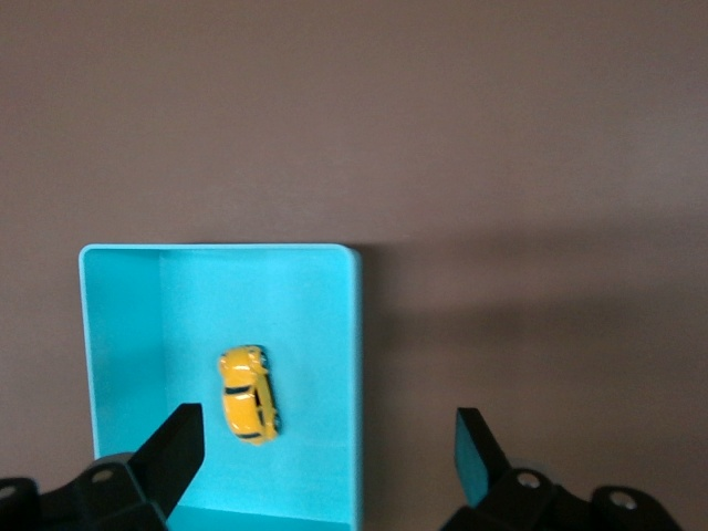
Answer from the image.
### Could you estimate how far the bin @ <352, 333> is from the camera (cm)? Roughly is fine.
approximately 34 cm

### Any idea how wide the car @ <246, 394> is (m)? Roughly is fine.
approximately 0.05 m

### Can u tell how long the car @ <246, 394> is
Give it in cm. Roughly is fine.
approximately 10 cm

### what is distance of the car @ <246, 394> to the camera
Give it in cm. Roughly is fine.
approximately 43 cm

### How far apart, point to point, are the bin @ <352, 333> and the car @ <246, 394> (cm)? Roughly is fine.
approximately 16 cm

